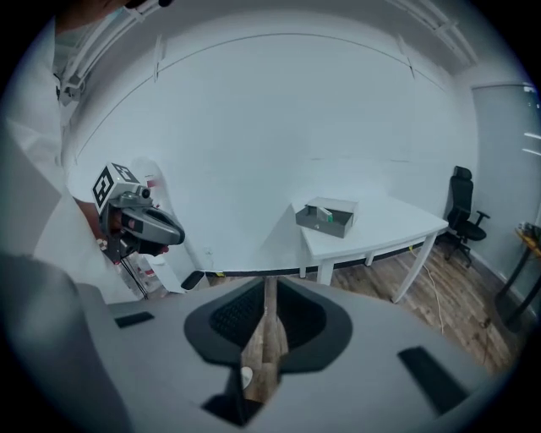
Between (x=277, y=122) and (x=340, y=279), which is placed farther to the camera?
(x=340, y=279)

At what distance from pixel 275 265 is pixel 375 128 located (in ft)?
4.551

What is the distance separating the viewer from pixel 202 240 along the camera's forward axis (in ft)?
3.503

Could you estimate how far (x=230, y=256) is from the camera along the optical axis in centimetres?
111.7

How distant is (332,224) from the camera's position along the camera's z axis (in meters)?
0.447

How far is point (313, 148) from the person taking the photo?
30.24 inches

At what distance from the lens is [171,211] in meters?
0.974

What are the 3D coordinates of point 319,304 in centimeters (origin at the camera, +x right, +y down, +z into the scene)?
(2.9, 5.3, 6.4)

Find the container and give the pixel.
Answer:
(325, 219)

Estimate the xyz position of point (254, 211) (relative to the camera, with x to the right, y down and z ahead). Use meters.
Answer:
(-0.119, -0.029, 0.944)

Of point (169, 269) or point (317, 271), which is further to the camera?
point (317, 271)

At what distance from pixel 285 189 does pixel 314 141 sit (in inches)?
15.07

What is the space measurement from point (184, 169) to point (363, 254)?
46.97 inches

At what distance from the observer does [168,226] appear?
169 mm

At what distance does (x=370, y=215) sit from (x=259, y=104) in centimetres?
93.8

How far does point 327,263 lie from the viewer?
42.3 cm

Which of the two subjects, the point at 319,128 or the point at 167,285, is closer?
the point at 319,128

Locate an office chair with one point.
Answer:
[464, 212]

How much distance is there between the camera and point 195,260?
116.5 cm
